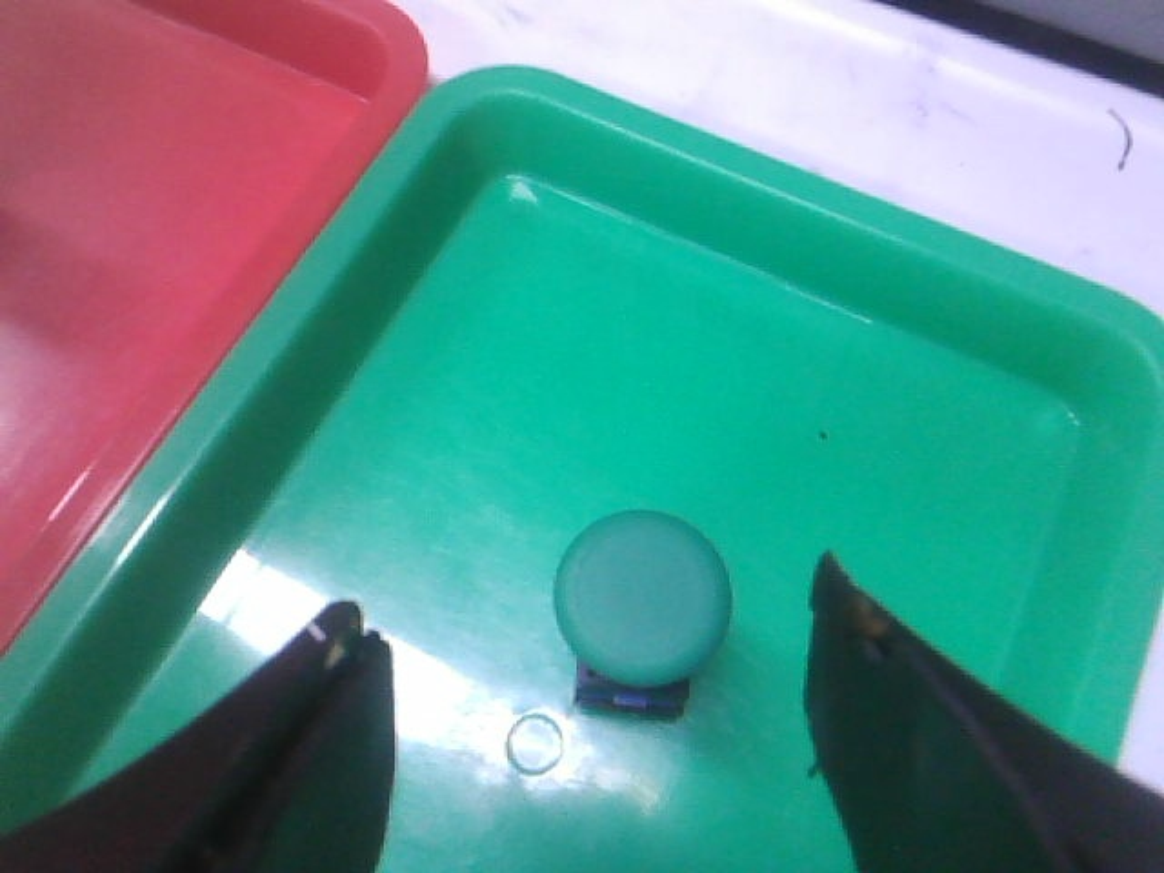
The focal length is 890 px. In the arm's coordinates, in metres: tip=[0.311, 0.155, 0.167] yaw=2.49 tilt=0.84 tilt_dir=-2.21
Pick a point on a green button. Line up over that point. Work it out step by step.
Green button: pixel (641, 590)
Where the gripper would land: (609, 776)
Gap right in the image ~ 0.008 m
Gap up in the image ~ 0.029 m
Image right, in the arm's axes = (cos(yaw), sin(yaw)) = (cos(2.49), sin(2.49)) = (-0.795, 0.606)
Image up, in the arm's axes = (-sin(yaw), cos(yaw)) = (-0.606, -0.795)
Move = gap right * image right + gap up * image up = 0.008 * (-0.795, 0.606) + 0.029 * (-0.606, -0.795) = (-0.024, -0.018) m
Target = tip + move = (0.311, 0.155) + (-0.024, -0.018) = (0.287, 0.137) m
Distance to move = sqrt((-0.024)**2 + (-0.018)**2) = 0.030 m
Lined up before the move (within 0.02 m)? 0.030 >= 0.02, so no
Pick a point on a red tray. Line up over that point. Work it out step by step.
Red tray: pixel (184, 137)
Where the gripper would land: (609, 776)
Gap right in the image ~ -0.149 m
Gap up in the image ~ 0.221 m
Image right, in the arm's axes = (cos(yaw), sin(yaw)) = (cos(2.49), sin(2.49)) = (-0.795, 0.606)
Image up, in the arm's axes = (-sin(yaw), cos(yaw)) = (-0.606, -0.795)
Move = gap right * image right + gap up * image up = -0.149 * (-0.795, 0.606) + 0.221 * (-0.606, -0.795) = (-0.015, -0.266) m
Target = tip + move = (0.311, 0.155) + (-0.015, -0.266) = (0.296, -0.111) m
Distance to move = sqrt((-0.015)**2 + (-0.266)**2) = 0.266 m
Lined up before the move (within 0.02 m)? 0.266 >= 0.02, so no
